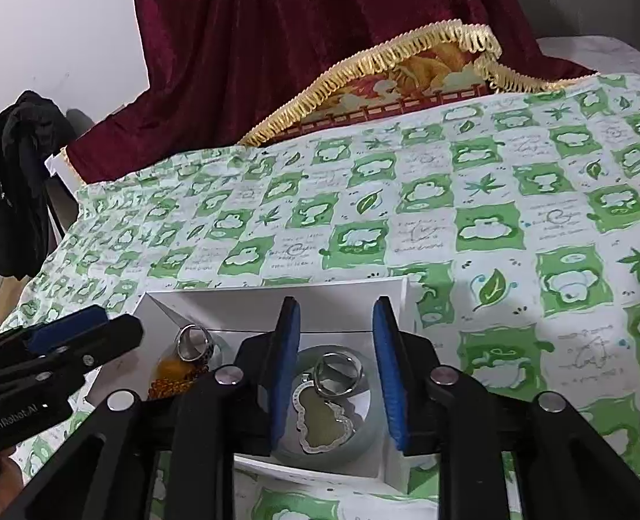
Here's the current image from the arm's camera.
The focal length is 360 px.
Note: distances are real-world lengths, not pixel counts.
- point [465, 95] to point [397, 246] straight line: 250 mm
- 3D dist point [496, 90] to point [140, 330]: 414 mm
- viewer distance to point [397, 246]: 235 mm
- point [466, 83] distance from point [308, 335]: 331 mm
